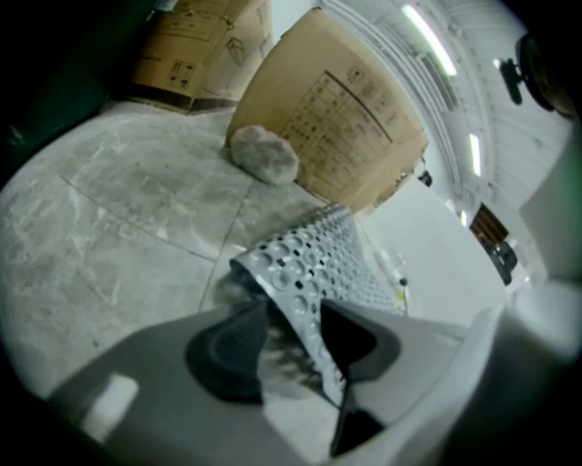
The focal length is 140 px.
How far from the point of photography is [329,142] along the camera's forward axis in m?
0.339

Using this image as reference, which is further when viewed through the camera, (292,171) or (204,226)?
(292,171)

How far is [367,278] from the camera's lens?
0.333 meters

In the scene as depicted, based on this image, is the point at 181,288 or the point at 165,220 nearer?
the point at 181,288

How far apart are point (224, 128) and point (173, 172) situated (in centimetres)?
37.0

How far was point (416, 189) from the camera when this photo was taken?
3.394ft

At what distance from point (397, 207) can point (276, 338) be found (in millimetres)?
1531

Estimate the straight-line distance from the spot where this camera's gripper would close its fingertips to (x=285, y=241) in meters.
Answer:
0.068

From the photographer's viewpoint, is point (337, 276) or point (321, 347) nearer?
point (321, 347)

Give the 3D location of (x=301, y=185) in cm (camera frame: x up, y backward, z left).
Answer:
(16.2, -44.7, -3.2)

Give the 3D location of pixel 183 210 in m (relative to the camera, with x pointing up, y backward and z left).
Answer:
(0.032, -0.162, 0.153)

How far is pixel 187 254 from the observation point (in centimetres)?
13.7

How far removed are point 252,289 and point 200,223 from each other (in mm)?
115

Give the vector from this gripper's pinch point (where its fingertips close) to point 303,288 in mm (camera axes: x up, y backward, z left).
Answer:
(-1, -18, -3)

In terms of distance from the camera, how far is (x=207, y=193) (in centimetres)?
20.7

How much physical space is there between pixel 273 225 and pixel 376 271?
15.65 inches

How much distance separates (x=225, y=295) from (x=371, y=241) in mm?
610

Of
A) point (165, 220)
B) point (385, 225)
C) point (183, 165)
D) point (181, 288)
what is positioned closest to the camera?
point (181, 288)

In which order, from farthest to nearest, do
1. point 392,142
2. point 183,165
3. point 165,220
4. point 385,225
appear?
point 385,225 > point 392,142 > point 183,165 > point 165,220

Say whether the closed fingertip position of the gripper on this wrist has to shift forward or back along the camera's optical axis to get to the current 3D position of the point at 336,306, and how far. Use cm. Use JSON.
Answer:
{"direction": "back", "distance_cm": 3.4}

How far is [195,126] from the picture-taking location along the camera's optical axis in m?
0.309

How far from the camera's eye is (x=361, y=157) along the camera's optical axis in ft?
1.210

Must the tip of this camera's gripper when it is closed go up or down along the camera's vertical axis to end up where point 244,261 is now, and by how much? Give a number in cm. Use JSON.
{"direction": "up", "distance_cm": 2.8}

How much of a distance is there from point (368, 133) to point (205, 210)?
1.473ft

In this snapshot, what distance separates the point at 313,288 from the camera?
0.139 meters

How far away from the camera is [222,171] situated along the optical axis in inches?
10.32

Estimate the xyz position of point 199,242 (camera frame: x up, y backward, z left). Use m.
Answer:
(-0.012, -0.154, 0.117)
